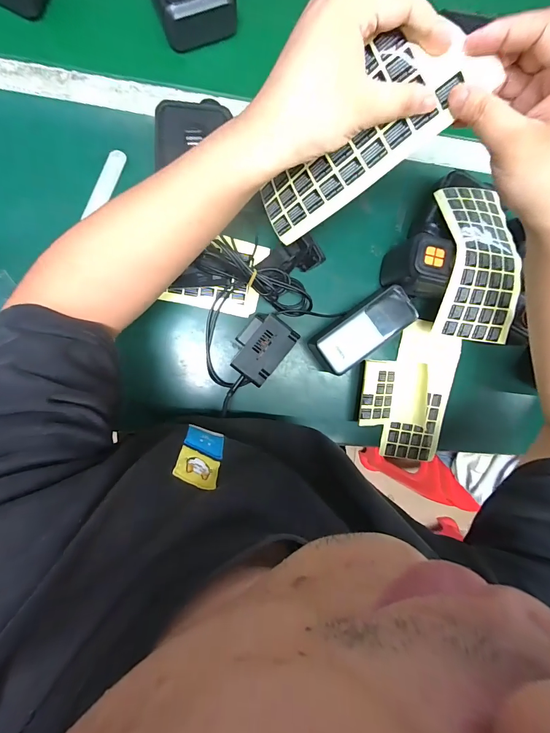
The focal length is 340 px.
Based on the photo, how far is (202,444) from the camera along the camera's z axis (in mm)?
308

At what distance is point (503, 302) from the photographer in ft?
1.29

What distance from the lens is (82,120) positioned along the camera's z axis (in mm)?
435

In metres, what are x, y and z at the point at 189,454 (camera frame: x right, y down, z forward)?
(-0.071, 0.073, 0.285)

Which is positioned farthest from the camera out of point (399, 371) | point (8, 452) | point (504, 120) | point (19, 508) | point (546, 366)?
point (399, 371)

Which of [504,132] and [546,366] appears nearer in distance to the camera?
[504,132]

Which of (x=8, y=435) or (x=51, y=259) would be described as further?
(x=51, y=259)

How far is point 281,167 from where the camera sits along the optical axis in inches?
9.53

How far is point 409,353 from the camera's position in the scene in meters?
0.48

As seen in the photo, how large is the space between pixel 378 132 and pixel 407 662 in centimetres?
31.0

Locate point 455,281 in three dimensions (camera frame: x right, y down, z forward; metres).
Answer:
(0.202, -0.095, 0.384)

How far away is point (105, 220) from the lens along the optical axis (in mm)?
263

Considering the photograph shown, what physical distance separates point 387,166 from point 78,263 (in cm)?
25.7

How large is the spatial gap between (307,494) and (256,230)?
0.33 meters

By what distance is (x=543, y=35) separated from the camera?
0.20 m

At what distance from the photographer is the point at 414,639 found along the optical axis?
0.06m

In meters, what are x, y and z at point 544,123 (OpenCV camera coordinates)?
(0.168, -0.151, 0.214)

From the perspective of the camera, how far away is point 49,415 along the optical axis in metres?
0.22

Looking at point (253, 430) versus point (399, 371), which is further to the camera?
point (399, 371)

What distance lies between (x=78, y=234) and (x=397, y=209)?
39.0 centimetres

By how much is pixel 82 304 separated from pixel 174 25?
1.194 feet

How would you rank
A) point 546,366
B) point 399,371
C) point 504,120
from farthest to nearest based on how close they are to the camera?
1. point 399,371
2. point 546,366
3. point 504,120

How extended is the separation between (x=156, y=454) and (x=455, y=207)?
0.42 metres
